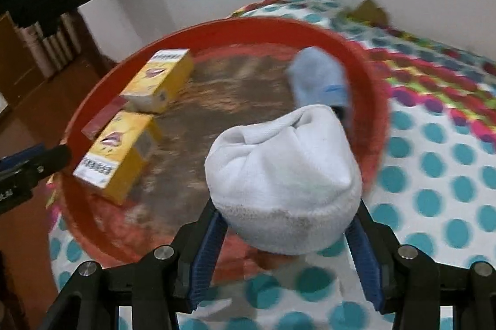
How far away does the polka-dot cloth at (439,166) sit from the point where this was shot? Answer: Roughly 197 millimetres from the viewpoint.
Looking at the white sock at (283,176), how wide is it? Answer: I'd estimate 54 millimetres.
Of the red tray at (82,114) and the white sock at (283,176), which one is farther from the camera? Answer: The red tray is deeper.
